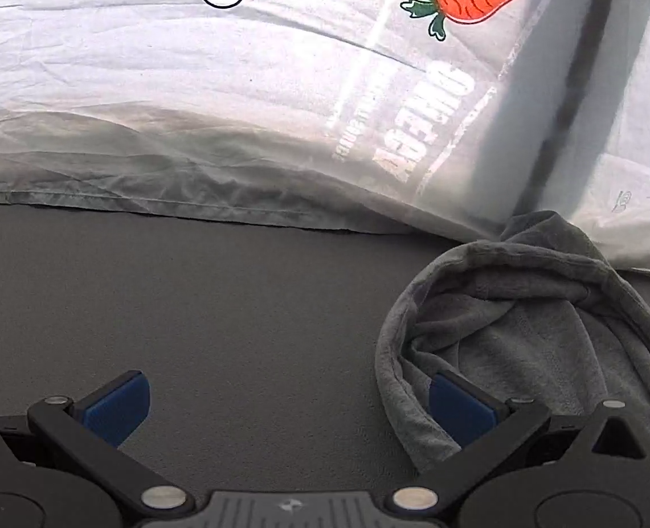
<question>Is the hood at (535, 315) more than 57 centimetres from where the picture was taken?</question>
<answer>no</answer>
<question>Looking at this photo, is the white crinkled sheet at (233, 99) or the carrot sticker at (473, 2) farther from where the picture was taken?</question>
<answer>the white crinkled sheet</answer>
<question>Estimate depth: the surface at (529, 369). In cm, please.</question>
<answer>around 21.2 centimetres</answer>
